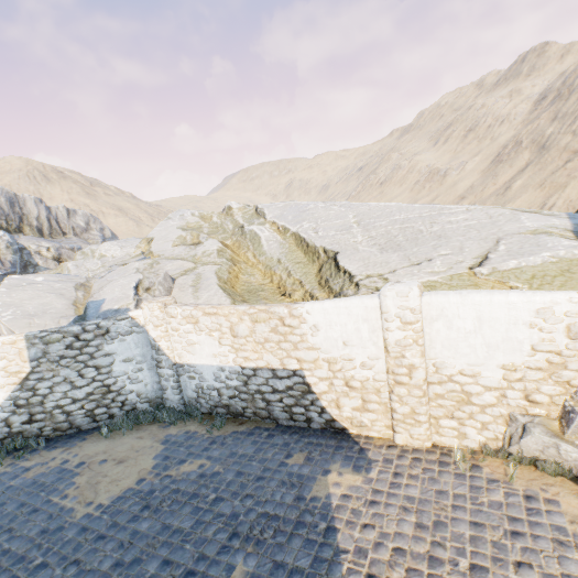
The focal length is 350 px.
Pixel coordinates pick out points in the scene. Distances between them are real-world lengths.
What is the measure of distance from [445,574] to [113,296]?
34.6 ft

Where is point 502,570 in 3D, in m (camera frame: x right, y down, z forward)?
(2.72, 3.59, 4.34)

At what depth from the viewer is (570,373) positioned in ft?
18.4

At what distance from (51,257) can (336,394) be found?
2481 centimetres

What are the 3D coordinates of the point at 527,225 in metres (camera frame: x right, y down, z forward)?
(6.34, -1.67, 9.35)

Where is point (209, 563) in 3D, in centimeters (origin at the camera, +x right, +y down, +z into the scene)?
(-117, 407, 509)

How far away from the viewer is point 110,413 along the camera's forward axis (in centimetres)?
982

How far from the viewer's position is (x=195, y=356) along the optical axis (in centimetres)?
921

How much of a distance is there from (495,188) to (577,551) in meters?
48.9

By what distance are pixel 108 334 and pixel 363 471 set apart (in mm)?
7311

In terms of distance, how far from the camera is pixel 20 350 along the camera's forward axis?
9173mm

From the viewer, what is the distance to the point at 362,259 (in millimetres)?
10573

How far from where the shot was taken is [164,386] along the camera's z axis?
9807mm

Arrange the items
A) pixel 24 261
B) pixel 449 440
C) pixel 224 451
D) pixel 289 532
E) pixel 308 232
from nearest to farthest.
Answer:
pixel 289 532
pixel 449 440
pixel 224 451
pixel 308 232
pixel 24 261

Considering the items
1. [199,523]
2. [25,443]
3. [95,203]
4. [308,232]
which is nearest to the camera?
[199,523]

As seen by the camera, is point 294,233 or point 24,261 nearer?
point 294,233

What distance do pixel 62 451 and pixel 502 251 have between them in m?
12.1

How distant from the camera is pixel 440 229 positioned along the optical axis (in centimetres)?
1052

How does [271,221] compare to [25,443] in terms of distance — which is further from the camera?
[271,221]

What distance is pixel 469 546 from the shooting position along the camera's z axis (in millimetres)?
4713

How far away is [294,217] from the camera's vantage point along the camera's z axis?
14711 millimetres

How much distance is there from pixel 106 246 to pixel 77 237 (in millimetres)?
13686

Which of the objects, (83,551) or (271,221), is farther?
(271,221)
